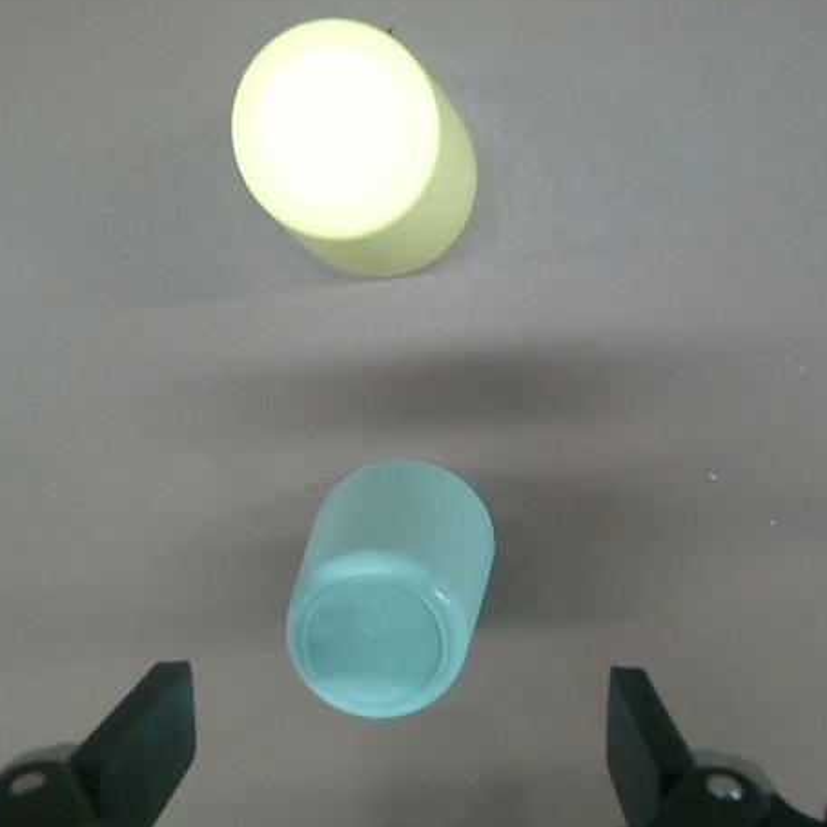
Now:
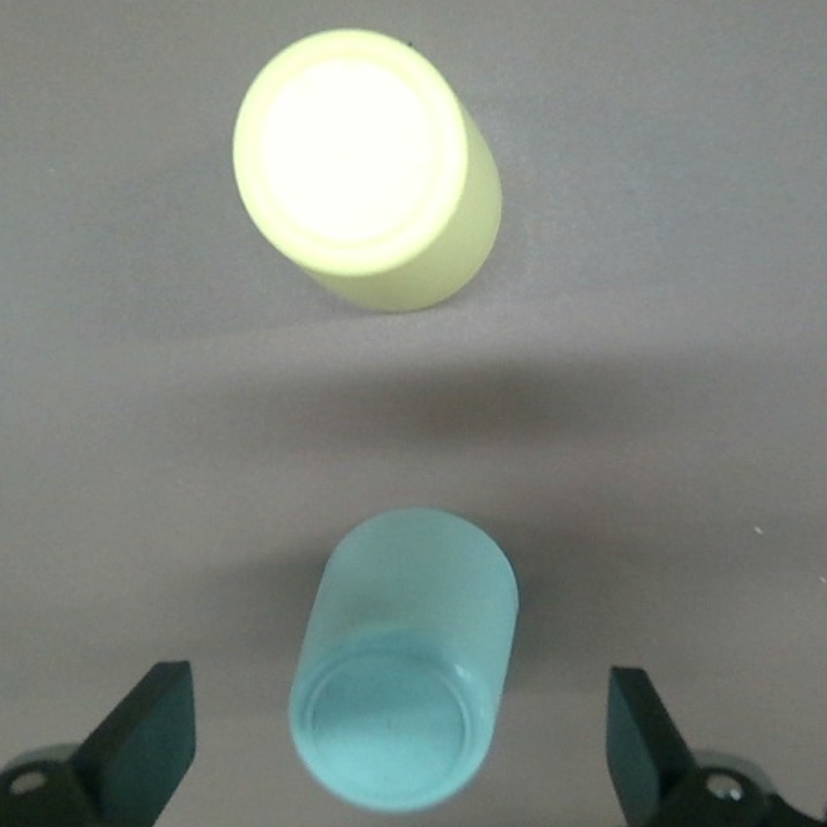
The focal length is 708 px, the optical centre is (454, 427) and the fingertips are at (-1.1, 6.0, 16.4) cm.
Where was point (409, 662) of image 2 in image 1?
[393, 586]
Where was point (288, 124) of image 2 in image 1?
[281, 103]
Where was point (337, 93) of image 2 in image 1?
[324, 77]
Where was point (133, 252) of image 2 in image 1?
[137, 222]
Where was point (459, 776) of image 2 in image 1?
[438, 686]
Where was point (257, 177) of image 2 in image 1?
[253, 150]
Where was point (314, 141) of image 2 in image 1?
[304, 118]
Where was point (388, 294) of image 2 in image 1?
[372, 260]
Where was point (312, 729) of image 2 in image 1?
[307, 645]
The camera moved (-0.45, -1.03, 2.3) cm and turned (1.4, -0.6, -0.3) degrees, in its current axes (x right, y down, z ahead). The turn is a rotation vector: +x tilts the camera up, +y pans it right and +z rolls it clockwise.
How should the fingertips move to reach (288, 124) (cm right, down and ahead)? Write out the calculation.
In image 1: (281, 103)
Lens distortion: small
Corrected for the turn = (281, 103) rotated by (-1.4, 0.6, 0.3) degrees = (292, 124)
Parallax in x = 292 − 288 = 4 px, too small to triangulate
Depth by eye ≈ 16.4 cm
Right of the camera = (x − centre x) × depth / focal length = (288 − 454) × 16.4 / 708 = -3.8 cm
Down from the camera = (y − centre y) × depth / focal length = (124 − 427) × 16.4 / 708 = -7.0 cm
From the fingertips = (right, down, depth) − fingertips = (-3.8, -7.0, 16.4) − (-1.1, 6.0, 16.4) = (-2.7, -13.0, 0.0) cm
Between the fingers? no
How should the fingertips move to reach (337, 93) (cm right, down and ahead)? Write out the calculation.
In image 1: (324, 77)
Lens distortion: small
Corrected for the turn = (324, 77) rotated by (-1.4, 0.6, 0.3) degrees = (335, 98)
Parallax in y = 98 − 93 = 5 px, too small to triangulate
Depth by eye ≈ 16.2 cm
Right of the camera = (x − centre x) × depth / focal length = (337 − 454) × 16.2 / 708 = -2.7 cm
Down from the camera = (y − centre y) × depth / focal length = (93 − 427) × 16.2 / 708 = -7.6 cm
From the fingertips = (right, down, depth) − fingertips = (-2.7, -7.6, 16.2) − (-1.1, 6.0, 16.4) = (-1.6, -13.6, -0.2) cm
Between the fingers? no
